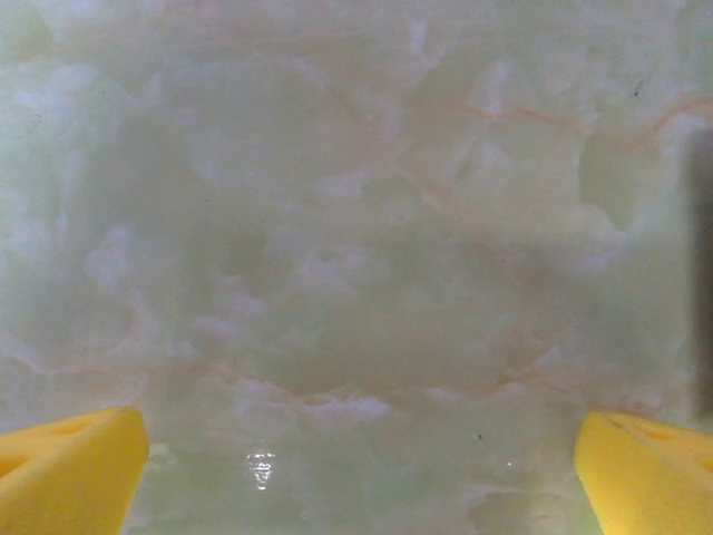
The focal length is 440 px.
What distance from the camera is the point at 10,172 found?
10.1 centimetres

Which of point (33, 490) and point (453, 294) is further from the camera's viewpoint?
point (453, 294)

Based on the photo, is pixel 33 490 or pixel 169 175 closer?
pixel 33 490

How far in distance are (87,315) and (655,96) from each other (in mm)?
134

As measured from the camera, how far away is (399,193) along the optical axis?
0.312 ft

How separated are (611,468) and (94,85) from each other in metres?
0.136

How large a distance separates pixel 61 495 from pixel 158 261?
0.048 meters

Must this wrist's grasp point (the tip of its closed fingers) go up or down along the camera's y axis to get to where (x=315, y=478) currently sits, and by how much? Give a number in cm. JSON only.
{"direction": "down", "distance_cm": 1.7}

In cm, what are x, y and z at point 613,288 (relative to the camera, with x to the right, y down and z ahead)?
(5.5, 0.4, 9.3)

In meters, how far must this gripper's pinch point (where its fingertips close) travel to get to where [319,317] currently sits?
0.021

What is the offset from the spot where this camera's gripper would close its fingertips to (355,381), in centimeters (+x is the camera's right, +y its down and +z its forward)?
(-0.1, -0.5, 0.1)

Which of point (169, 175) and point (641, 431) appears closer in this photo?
point (641, 431)

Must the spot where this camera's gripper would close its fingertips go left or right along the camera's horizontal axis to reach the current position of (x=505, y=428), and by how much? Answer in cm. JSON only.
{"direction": "right", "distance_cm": 3.1}

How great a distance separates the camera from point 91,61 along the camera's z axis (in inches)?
3.91

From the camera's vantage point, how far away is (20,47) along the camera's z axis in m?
0.100

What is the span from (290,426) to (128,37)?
0.095 meters

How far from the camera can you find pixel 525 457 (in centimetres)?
9.4

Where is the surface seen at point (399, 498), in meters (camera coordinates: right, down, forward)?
(0.009, 0.051, 0.096)

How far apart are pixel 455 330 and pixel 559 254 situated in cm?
2.8

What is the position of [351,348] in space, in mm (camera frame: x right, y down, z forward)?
(-1, 18, 96)

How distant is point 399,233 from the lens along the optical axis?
9.5cm

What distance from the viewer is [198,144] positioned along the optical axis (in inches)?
3.85

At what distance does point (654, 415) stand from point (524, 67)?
0.079 meters

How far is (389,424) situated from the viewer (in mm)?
96

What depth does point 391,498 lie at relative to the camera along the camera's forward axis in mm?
96
